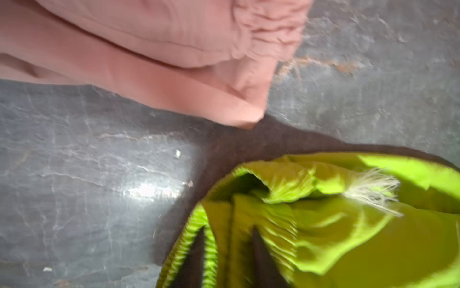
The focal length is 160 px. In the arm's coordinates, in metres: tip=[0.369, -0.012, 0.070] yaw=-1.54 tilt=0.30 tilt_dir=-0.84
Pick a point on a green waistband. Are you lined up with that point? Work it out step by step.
Green waistband: pixel (273, 224)
Going straight down, the gripper lands at: (211, 182)
Error right in the picture ≈ 0.023 m
Error up in the picture ≈ 0.012 m (measured in the arm's xy plane; from this camera angle, the point appears below the landing spot)
Picture right, in the arm's axes = (cos(yaw), sin(yaw)) = (cos(-1.54), sin(-1.54)) = (0.031, -1.000)
Picture up, in the arm's axes = (-sin(yaw), cos(yaw)) = (1.000, 0.031)
Move = error right × picture right + error up × picture up = 0.023 × (0.031, -1.000) + 0.012 × (1.000, 0.031) = (0.013, -0.023) m
New position = tip + move = (0.369, -0.012) + (0.013, -0.023) = (0.382, -0.035) m
Length of the move = √(0.013² + (-0.023)²) = 0.026 m
Lined up (within 0.02 m)? 0.026 ≥ 0.02, so no
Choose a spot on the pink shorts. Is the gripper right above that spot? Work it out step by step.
Pink shorts: pixel (174, 50)
Going straight down, the gripper lands at: (211, 182)
Error right in the picture ≈ -0.022 m
Error up in the picture ≈ 0.096 m
Picture right, in the arm's axes = (cos(yaw), sin(yaw)) = (cos(-1.54), sin(-1.54)) = (0.031, -1.000)
Picture up, in the arm's axes = (-sin(yaw), cos(yaw)) = (1.000, 0.031)
Move = error right × picture right + error up × picture up = -0.022 × (0.031, -1.000) + 0.096 × (1.000, 0.031) = (0.095, 0.025) m
New position = tip + move = (0.369, -0.012) + (0.095, 0.025) = (0.464, 0.013) m
Length of the move = √(0.095² + 0.025²) = 0.098 m
Lined up (within 0.02 m)? 0.098 ≥ 0.02, so no
